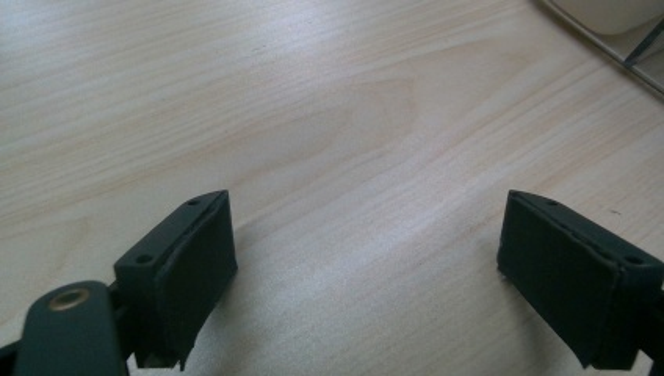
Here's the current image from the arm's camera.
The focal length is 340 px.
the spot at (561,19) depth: 15.5 cm
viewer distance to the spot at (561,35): 15.1 cm
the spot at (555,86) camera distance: 13.6 cm
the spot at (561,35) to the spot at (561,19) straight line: 1.1 cm
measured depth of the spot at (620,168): 11.7 cm
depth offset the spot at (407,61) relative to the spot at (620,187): 2.9 cm
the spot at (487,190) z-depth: 11.4 cm
